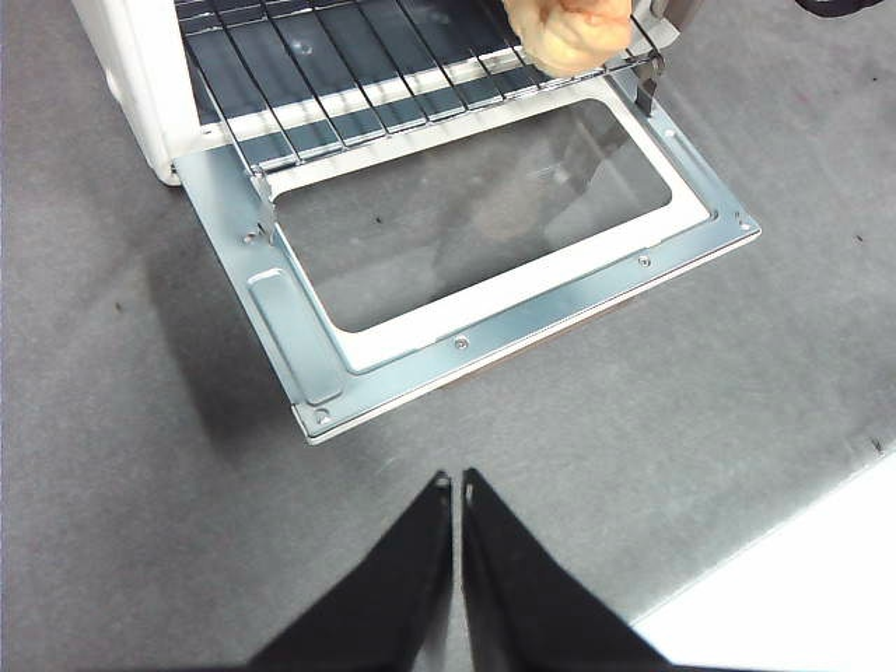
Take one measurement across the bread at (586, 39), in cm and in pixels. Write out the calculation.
Real span ≈ 5.5 cm
Opposite edges: (520, 39), (630, 39)
Span in pixels = 630 - 520 = 110 px
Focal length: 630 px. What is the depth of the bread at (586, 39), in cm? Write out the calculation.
Depth = focal length × real span / span in pixels = 630 × 5.5 / 110 = 31.5 cm
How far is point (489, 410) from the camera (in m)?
0.343
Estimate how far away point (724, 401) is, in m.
0.378
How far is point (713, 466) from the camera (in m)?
0.357
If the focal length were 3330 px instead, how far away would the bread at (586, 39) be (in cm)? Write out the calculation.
Depth = focal length × real span / span in pixels = 3330 × 5.5 / 110 = 166.5 cm
